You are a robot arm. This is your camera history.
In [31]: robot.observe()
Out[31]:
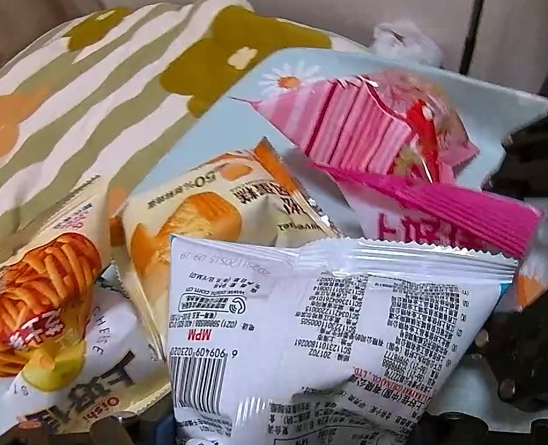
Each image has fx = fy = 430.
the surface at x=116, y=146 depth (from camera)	0.613 metres.
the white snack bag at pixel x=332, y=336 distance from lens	0.102 metres.
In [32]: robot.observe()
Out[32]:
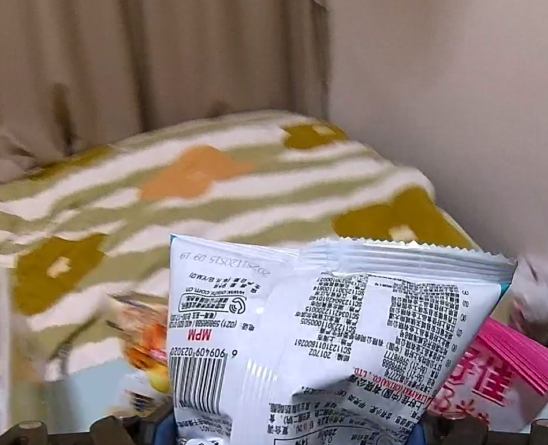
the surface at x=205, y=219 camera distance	0.886 metres.
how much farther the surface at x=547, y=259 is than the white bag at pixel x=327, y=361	0.720 metres.
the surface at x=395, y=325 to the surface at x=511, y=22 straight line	0.919 metres.
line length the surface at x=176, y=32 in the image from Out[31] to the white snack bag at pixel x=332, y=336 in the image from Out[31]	0.807 metres.
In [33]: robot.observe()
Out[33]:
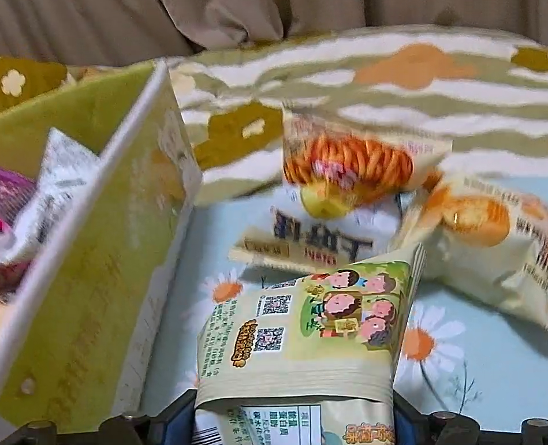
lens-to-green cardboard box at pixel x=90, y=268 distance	0.184 metres.
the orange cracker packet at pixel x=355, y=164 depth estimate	0.240 metres.
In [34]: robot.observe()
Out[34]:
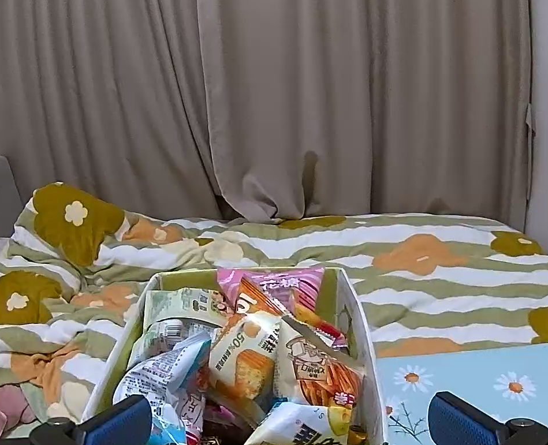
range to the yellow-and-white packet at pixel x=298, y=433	0.270 metres.
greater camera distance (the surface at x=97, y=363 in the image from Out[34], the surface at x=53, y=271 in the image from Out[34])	The surface at x=53, y=271 in the image from Out[34].
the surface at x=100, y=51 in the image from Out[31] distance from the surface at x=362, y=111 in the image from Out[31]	0.806 metres.
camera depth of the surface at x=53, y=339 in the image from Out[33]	0.152 metres.
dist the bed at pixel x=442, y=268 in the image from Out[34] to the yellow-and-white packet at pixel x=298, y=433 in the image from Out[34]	0.971 metres.
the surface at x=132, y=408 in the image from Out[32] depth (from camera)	0.286 metres.
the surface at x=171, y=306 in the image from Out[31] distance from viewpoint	0.121 metres.
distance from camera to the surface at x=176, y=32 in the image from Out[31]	0.770 metres.
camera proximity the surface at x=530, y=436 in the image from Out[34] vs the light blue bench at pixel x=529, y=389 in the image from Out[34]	The surface at x=530, y=436 in the image from Out[34].
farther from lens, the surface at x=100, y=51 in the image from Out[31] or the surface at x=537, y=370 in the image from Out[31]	The surface at x=100, y=51 in the image from Out[31].
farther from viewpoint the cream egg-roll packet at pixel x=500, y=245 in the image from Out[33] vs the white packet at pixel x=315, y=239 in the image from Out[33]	The white packet.
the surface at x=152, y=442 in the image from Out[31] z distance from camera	0.096 metres.
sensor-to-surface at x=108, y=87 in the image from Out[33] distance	0.334 metres.
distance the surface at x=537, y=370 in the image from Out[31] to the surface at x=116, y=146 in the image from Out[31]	0.615 metres.
